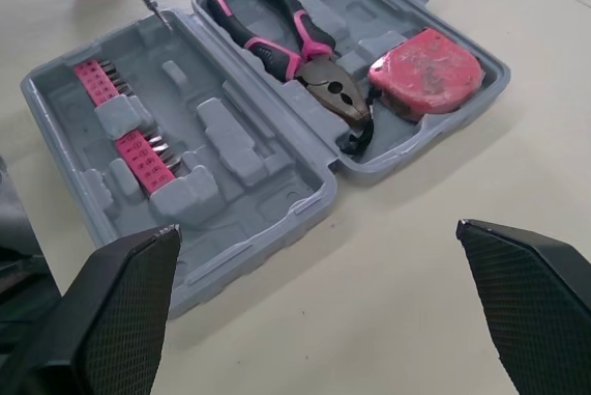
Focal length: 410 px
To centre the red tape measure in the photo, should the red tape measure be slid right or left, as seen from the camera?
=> Left.
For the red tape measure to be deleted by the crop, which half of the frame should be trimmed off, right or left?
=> Right.
